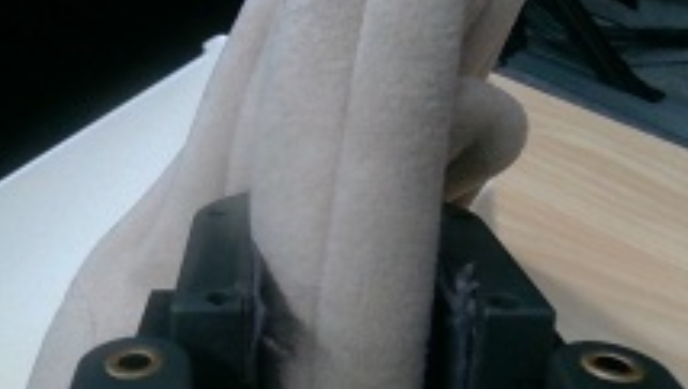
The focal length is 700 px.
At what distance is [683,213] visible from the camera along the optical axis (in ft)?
1.415

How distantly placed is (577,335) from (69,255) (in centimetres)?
29.2

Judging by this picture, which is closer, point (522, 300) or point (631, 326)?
point (522, 300)

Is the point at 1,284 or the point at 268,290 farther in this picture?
the point at 1,284

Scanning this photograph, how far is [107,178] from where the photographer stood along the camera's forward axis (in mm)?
401

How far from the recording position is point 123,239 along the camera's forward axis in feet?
0.495

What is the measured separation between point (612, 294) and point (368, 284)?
0.349m

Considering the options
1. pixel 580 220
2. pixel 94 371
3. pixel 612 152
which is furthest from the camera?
pixel 612 152

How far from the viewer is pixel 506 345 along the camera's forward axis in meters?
0.077

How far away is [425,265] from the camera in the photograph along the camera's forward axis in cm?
8.5

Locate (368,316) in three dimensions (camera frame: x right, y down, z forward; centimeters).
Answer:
(0.3, 1.4, 8.3)

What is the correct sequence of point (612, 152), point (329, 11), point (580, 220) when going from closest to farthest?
point (329, 11), point (580, 220), point (612, 152)

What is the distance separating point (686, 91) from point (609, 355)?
1.547m

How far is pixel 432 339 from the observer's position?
87mm

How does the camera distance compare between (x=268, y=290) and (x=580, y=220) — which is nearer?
(x=268, y=290)

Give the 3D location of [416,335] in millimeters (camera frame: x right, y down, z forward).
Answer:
(8, 17, 84)

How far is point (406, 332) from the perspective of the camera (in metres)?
0.083

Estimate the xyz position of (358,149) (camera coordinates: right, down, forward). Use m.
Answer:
(0.001, -0.005, 0.085)

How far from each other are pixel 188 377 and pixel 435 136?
4.1 cm

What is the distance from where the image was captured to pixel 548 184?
47.1 centimetres

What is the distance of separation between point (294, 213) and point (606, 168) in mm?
419

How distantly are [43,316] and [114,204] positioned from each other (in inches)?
3.30

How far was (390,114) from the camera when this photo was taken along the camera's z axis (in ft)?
0.277
